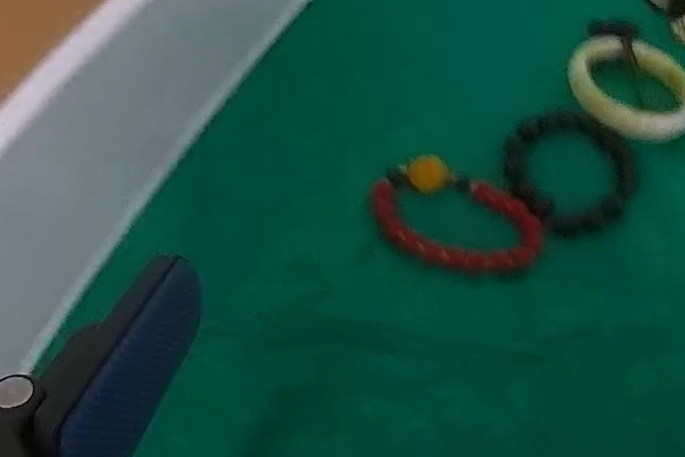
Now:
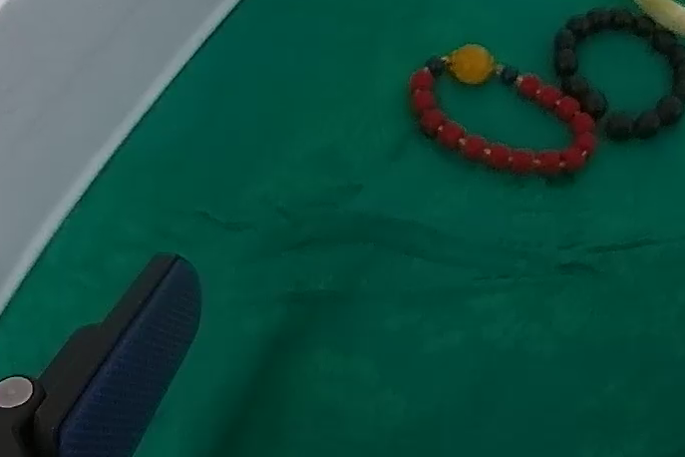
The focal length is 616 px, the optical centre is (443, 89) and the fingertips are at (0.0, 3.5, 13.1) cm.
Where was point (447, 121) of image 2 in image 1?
[406, 228]
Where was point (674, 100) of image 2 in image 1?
[617, 196]
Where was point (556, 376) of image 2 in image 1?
[513, 453]
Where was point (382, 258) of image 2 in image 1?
[353, 355]
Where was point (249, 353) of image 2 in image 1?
[240, 440]
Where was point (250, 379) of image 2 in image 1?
out of view
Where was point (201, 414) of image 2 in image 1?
out of view
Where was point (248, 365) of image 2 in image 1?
[240, 451]
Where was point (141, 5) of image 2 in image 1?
[124, 132]
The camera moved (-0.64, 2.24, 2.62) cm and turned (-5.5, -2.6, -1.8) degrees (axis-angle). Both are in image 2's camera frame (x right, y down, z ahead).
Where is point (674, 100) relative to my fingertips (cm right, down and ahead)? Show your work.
Match in image 1: (617, 196)
Lens distortion: too large to triangulate
Depth by eye ≈ 26.2 cm
Right of the camera ≈ 10.3 cm
Down from the camera ≈ 0.5 cm
Offset = (right, down, depth) − fingertips = (10.3, 0.5, 26.2) − (0.0, 3.5, 13.1) = (10.3, -3.0, 13.1) cm
Is that point where the fingertips would close? no
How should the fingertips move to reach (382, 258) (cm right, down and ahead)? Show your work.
Match in image 1: (353, 355)
Lens distortion: too large to triangulate
Depth by eye ≈ 21.2 cm
Right of the camera ≈ -2.2 cm
Down from the camera ≈ 6.0 cm
Offset = (right, down, depth) − fingertips = (-2.2, 6.0, 21.2) − (0.0, 3.5, 13.1) = (-2.2, 2.5, 8.1) cm
Is that point where the fingertips would close? no
